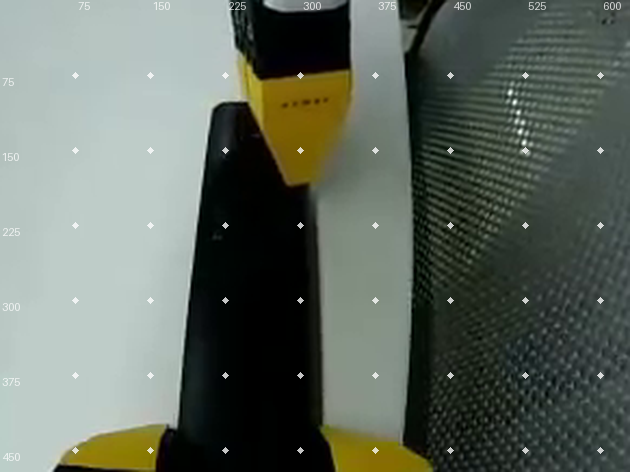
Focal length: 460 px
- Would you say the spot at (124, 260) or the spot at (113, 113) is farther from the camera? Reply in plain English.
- The spot at (113, 113) is farther.
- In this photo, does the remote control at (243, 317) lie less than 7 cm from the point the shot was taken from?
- no
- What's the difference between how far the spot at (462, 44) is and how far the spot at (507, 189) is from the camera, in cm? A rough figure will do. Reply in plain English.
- That's about 4 cm.
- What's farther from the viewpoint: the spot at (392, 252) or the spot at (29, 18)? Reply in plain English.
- The spot at (29, 18) is more distant.
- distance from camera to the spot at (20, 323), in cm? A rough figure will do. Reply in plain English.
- I'd say 13 cm.
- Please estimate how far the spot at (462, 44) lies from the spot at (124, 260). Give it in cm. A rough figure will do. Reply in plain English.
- About 17 cm apart.
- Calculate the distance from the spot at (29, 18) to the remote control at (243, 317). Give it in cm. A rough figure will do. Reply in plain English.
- Straight line: 26 cm.
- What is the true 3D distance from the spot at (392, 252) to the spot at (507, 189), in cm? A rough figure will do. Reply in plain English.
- Just about 5 cm.
